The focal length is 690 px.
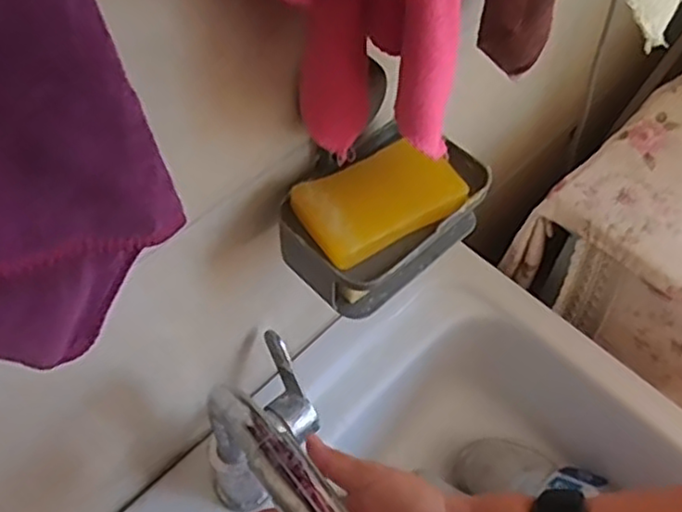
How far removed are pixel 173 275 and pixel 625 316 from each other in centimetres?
44.3

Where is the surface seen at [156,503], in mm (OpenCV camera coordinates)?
(-157, 210, 594)

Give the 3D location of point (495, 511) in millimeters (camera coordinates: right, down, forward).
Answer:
(84, 139, 370)

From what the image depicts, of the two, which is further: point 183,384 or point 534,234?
point 534,234

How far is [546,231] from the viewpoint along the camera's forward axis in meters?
0.673

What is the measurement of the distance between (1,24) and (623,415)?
61.2 centimetres

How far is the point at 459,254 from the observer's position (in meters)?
0.700

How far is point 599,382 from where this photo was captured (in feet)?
2.104

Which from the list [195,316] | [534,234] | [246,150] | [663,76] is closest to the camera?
[246,150]

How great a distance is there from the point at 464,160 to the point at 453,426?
43.4 cm

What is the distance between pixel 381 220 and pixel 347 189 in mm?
29

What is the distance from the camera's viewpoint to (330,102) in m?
0.361

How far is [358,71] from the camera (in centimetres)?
36.0

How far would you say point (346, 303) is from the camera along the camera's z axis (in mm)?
454

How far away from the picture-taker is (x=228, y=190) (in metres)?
0.437

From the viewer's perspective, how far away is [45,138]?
19.2 cm

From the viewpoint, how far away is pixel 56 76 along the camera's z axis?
0.188 m

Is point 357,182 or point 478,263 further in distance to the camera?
point 478,263

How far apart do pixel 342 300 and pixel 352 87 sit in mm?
149

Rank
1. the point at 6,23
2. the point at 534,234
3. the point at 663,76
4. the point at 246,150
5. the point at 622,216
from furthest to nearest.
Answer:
the point at 663,76 > the point at 534,234 > the point at 622,216 > the point at 246,150 > the point at 6,23

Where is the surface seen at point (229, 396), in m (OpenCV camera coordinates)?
(-0.067, 0.084, 0.417)

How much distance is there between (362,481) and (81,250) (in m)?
0.244

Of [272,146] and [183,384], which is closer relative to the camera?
[272,146]
